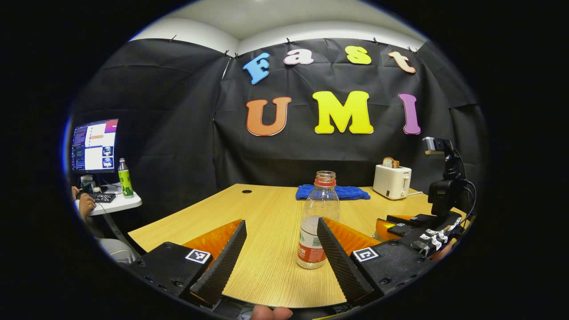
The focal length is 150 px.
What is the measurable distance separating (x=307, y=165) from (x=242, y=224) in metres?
0.662

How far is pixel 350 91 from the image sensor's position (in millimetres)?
665

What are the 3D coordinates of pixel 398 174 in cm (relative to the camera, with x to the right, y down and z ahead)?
(45.6, 5.2, 43.0)

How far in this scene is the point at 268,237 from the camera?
29.9 cm

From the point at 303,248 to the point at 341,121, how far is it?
72.1 centimetres

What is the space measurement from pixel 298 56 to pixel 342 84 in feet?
1.297

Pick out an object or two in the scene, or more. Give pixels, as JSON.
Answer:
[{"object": "clear water bottle", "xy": [311, 237]}, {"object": "green bottle", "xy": [125, 178]}, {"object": "monitor", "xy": [94, 145]}]

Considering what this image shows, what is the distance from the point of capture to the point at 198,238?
88mm

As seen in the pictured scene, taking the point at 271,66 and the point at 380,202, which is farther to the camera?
the point at 271,66

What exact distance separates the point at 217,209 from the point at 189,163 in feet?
1.466

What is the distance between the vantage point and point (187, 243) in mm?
76

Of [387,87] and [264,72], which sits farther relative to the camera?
[264,72]

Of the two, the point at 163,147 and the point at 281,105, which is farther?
the point at 281,105

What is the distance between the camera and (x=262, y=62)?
79.1 centimetres

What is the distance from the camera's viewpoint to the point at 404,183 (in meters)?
0.421

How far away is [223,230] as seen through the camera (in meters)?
0.112

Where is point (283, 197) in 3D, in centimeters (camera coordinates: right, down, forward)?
(0.1, 16.7, 59.9)

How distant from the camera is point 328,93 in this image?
69.2 centimetres
